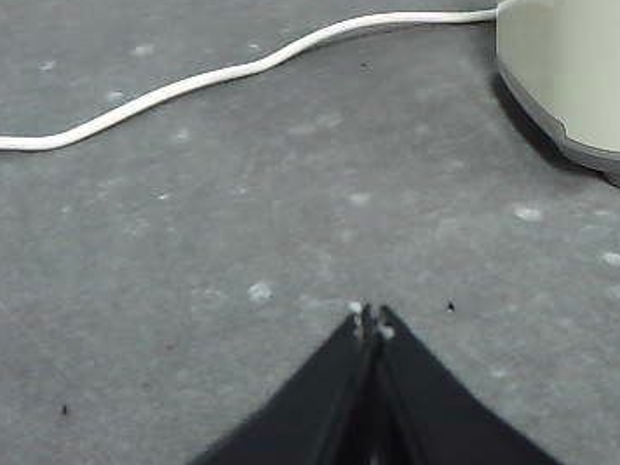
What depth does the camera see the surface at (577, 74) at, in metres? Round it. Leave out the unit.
0.33

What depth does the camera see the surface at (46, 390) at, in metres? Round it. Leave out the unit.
0.30

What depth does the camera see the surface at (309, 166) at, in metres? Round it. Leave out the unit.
0.41

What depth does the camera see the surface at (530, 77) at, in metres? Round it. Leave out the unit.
0.38

